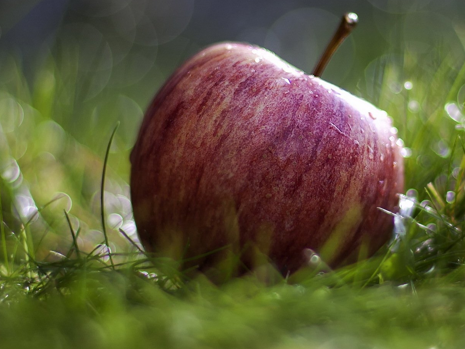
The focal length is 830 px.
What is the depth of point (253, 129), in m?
0.222
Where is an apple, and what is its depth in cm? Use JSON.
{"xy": [263, 164], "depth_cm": 22.1}
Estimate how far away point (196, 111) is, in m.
0.228
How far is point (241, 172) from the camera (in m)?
0.220
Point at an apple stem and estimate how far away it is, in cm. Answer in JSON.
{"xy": [336, 40], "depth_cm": 26.2}
